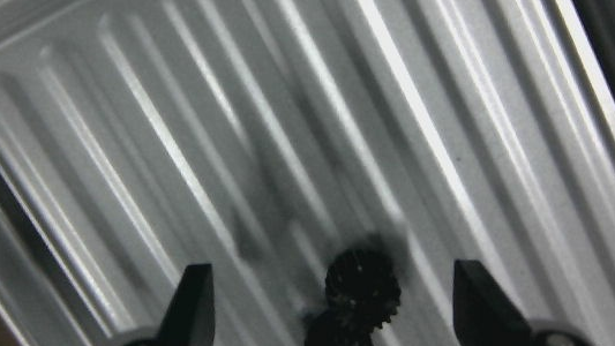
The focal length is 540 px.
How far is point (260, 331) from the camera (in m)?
0.169
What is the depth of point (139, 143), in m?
0.157
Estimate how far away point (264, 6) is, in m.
0.150
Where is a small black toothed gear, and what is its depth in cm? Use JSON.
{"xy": [362, 287], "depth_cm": 15.7}
